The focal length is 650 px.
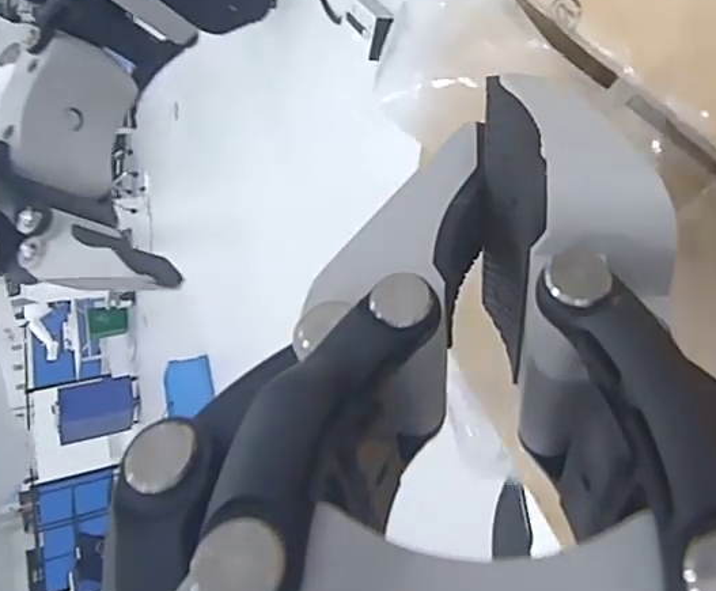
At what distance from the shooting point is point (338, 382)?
0.262 ft

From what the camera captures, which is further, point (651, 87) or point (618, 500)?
point (651, 87)

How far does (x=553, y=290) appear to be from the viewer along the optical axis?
8.0 cm

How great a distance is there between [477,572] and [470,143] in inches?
2.90

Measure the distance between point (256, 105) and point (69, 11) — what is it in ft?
8.512

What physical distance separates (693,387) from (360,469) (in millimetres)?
39

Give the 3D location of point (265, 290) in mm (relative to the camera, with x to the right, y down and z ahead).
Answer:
(-379, -34, 2882)

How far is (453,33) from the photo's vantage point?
0.516ft

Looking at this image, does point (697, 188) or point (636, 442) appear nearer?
point (636, 442)

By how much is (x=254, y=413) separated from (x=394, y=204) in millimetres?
43

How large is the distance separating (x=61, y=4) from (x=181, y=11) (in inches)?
1.53

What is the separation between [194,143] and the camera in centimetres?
365.5

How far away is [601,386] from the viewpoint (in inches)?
3.02

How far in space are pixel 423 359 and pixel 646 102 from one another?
65mm

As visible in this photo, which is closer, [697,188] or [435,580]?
[435,580]

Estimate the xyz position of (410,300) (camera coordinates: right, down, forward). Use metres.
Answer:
(0.007, 0.001, 0.089)

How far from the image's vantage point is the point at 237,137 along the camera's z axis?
2.988 meters

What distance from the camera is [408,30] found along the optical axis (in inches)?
6.86

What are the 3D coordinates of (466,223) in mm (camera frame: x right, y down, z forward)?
(17, -11, 106)

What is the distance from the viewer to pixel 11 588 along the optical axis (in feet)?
18.190

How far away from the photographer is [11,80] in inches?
9.56
